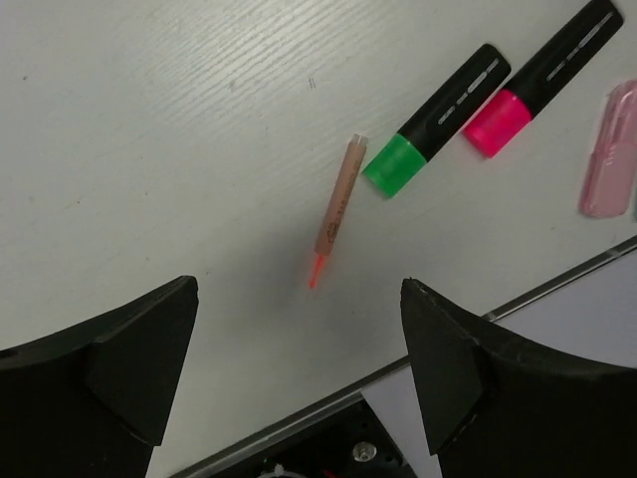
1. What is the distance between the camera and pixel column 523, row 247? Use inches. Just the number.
10.8
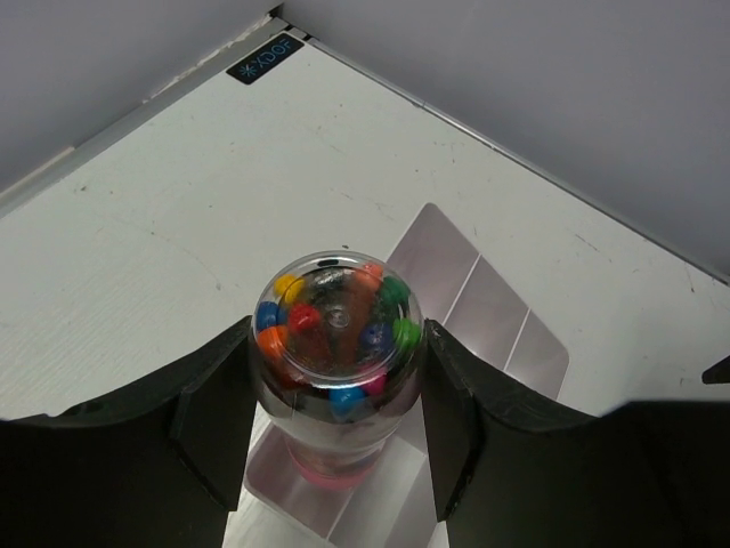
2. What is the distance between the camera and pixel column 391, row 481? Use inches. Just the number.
12.6
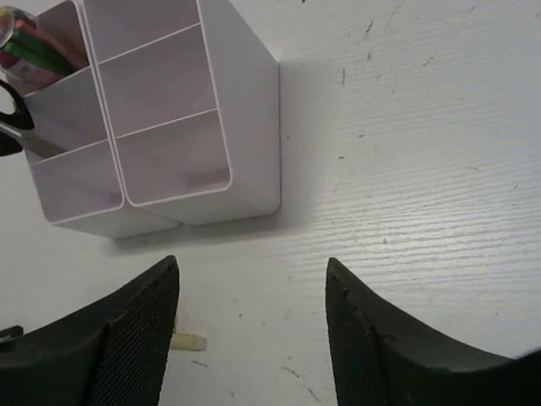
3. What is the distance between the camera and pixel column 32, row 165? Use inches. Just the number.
14.6
